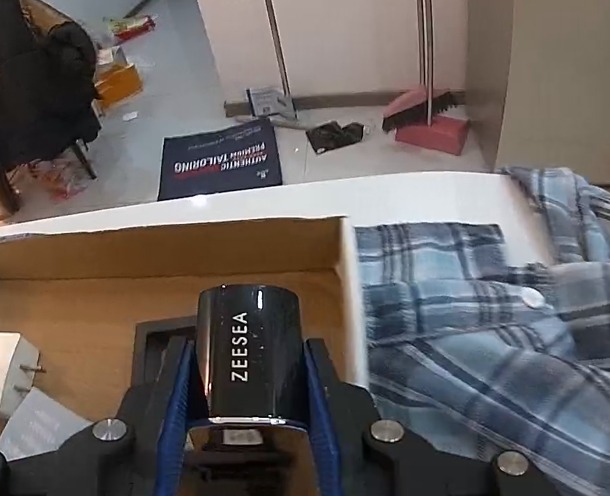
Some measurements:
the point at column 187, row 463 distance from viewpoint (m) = 0.15
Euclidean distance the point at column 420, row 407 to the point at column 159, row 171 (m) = 1.53
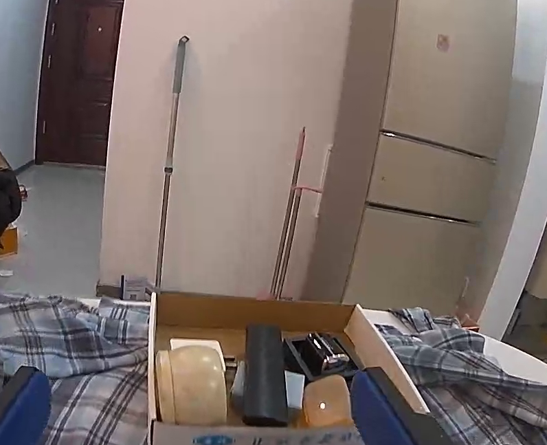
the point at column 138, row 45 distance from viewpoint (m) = 1.55
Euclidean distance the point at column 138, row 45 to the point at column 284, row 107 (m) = 0.65
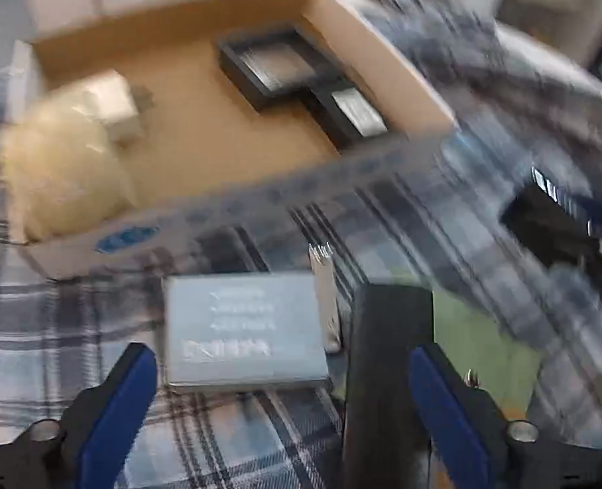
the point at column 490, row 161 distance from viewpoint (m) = 0.27
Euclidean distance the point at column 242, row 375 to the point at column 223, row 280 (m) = 0.04
